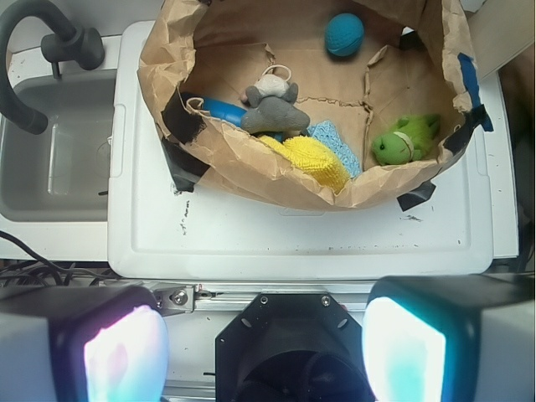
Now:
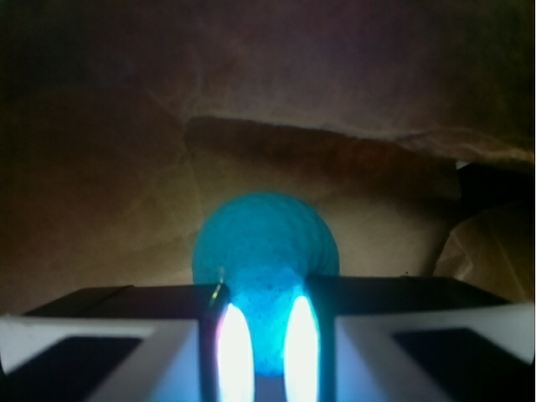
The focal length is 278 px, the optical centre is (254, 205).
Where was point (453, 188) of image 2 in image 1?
[398, 42]
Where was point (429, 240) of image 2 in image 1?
[385, 53]
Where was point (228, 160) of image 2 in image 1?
[338, 11]
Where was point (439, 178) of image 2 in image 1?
[394, 38]
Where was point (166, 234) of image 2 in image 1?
[315, 27]
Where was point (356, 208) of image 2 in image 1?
[367, 38]
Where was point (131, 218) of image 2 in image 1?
[309, 19]
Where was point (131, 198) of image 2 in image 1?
[312, 13]
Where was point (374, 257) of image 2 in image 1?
[368, 52]
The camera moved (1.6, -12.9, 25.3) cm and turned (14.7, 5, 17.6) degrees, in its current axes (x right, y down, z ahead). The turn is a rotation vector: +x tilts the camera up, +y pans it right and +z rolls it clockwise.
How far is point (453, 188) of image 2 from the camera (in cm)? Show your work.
Match in image 1: (398, 42)
Lens distortion: too large to triangulate
Depth by eye: about 8.7 cm
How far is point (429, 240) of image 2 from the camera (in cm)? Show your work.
Match in image 1: (385, 53)
Lens distortion: too large to triangulate
Depth by eye: about 8.6 cm
